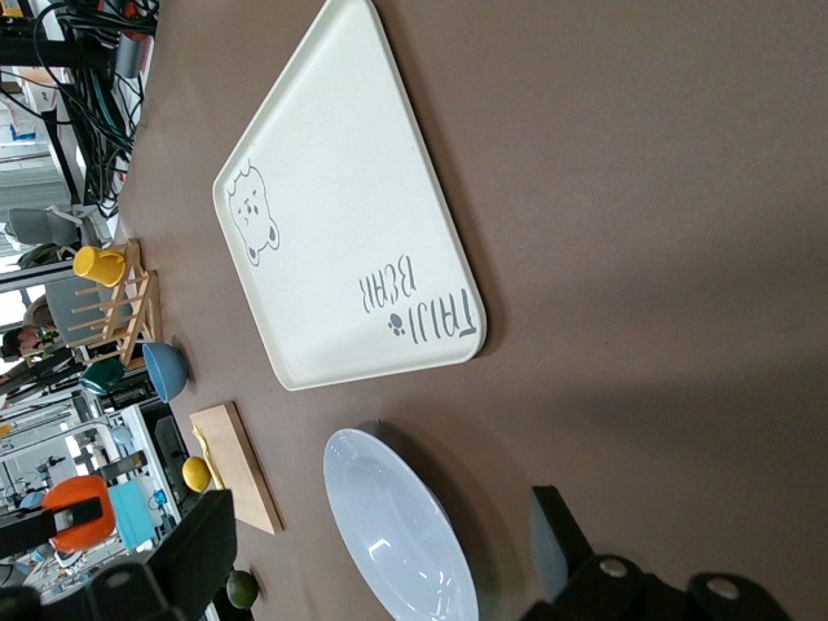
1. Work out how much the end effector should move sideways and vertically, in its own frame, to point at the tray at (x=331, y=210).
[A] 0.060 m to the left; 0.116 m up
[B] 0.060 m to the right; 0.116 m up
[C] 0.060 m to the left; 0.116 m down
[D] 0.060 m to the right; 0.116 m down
A
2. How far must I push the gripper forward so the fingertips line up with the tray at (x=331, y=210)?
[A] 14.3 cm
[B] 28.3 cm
B
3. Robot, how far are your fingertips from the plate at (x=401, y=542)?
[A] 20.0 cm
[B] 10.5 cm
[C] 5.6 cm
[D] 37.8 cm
D
